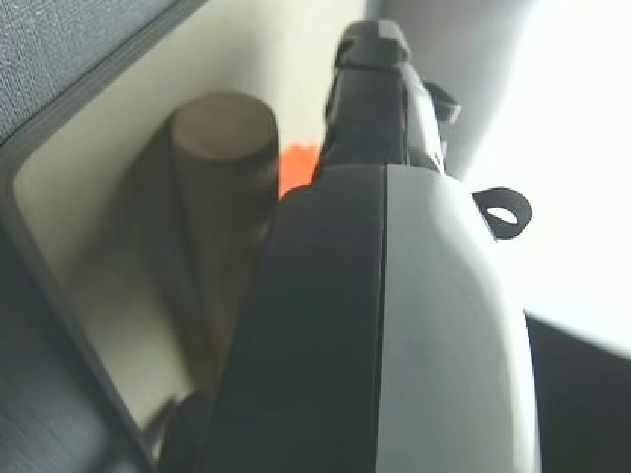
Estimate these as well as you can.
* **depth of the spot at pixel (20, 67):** 0.08 m
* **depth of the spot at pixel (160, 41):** 0.10 m
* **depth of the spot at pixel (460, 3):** 0.30 m
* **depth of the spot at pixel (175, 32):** 0.11 m
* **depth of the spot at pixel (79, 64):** 0.09 m
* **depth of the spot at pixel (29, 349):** 0.10 m
